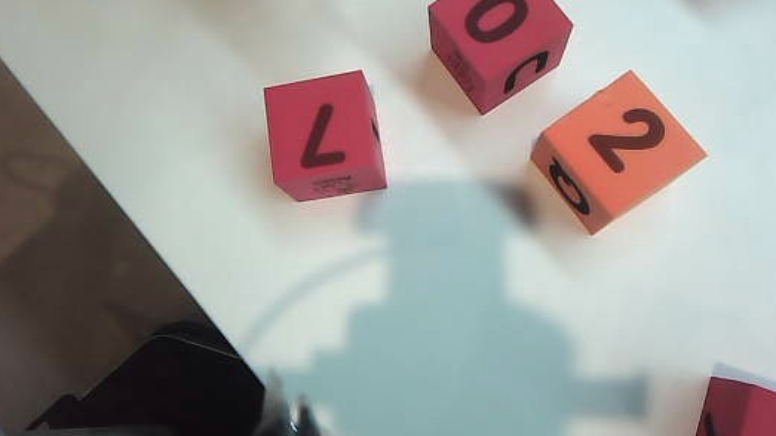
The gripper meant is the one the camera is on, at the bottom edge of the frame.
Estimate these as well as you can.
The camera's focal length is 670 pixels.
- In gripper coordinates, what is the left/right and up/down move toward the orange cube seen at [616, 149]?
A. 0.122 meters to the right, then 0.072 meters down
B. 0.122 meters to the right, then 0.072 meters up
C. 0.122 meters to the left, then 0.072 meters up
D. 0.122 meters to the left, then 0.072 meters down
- A
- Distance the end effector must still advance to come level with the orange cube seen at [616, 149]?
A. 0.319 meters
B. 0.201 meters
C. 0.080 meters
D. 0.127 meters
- B
